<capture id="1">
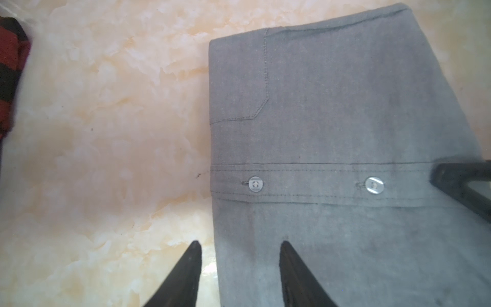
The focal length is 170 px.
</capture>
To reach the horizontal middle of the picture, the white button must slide left.
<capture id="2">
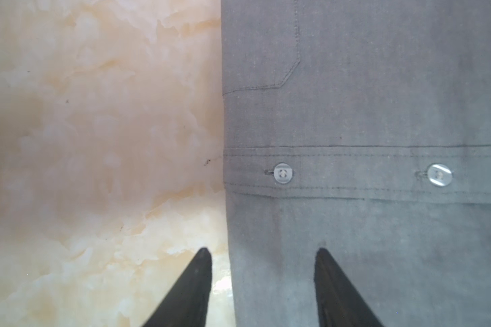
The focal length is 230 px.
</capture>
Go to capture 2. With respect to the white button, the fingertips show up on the left side of the frame.
